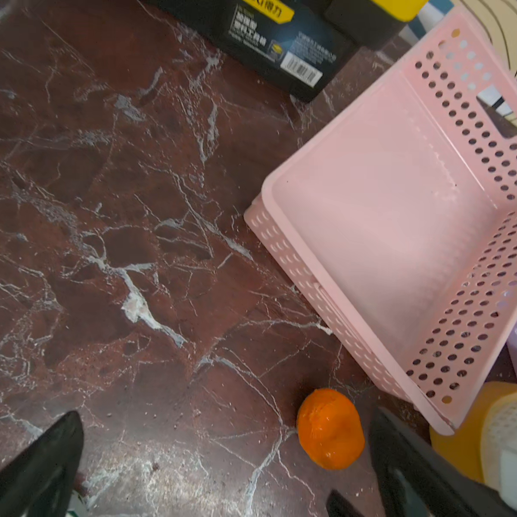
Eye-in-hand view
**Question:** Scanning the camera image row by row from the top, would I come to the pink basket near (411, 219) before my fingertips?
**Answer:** yes

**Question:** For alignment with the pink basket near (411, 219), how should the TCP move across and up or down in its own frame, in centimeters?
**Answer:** 23.5 cm to the right, 3.7 cm down

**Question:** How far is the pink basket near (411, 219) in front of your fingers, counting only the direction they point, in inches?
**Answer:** 11.1 in

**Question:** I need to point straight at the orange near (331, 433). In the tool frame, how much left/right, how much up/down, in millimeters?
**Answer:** 94 mm to the right, 159 mm down

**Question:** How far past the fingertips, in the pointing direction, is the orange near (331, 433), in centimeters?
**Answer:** 10.1 cm

